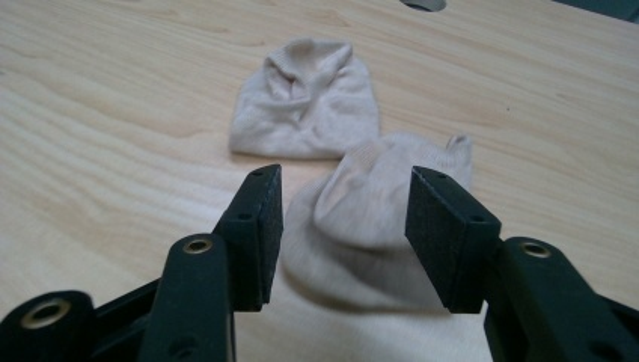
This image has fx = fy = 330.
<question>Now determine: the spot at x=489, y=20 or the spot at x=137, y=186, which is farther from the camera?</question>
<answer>spot at x=489, y=20</answer>
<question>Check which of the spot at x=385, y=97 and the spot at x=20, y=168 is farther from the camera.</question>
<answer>spot at x=385, y=97</answer>
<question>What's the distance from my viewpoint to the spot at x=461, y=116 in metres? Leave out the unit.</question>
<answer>0.220</answer>
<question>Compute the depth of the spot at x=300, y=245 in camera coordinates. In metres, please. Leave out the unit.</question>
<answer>0.149</answer>
